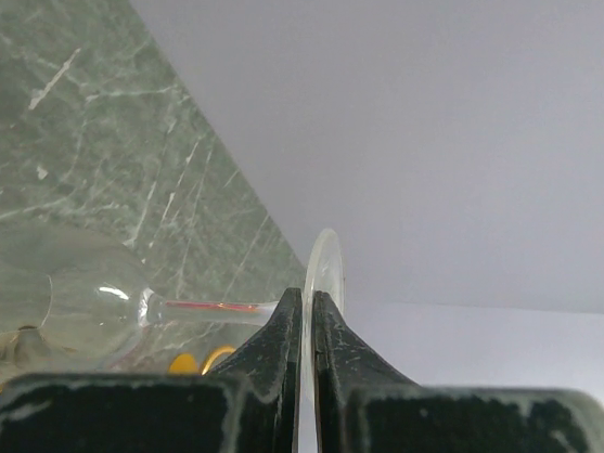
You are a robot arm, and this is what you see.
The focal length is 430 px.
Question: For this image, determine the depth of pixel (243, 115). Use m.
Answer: 0.702

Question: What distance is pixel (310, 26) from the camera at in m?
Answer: 0.543

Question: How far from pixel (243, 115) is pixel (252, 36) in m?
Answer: 0.149

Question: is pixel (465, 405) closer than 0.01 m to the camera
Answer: No

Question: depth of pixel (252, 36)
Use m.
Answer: 0.576

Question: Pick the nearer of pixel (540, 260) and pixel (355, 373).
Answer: pixel (355, 373)

